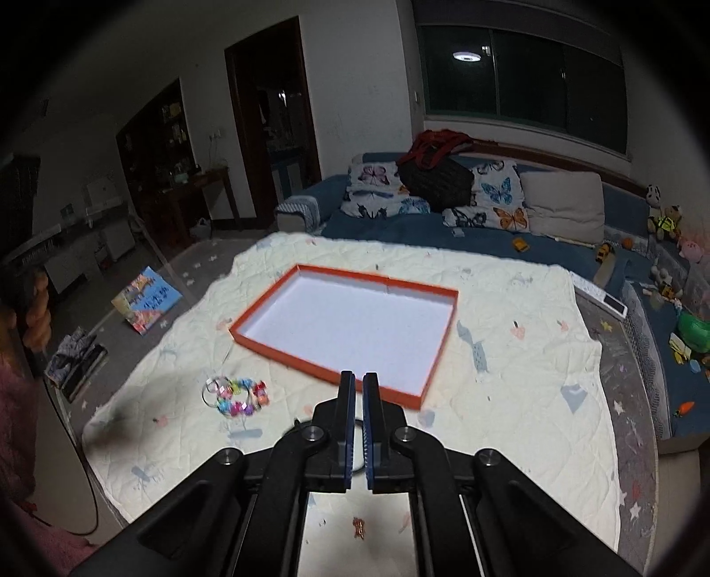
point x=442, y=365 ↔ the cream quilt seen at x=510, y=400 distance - 3.7 inches
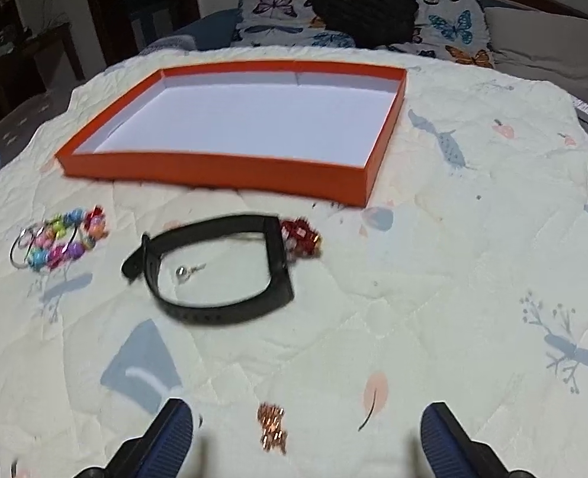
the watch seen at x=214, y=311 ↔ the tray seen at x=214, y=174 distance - 4.5 inches
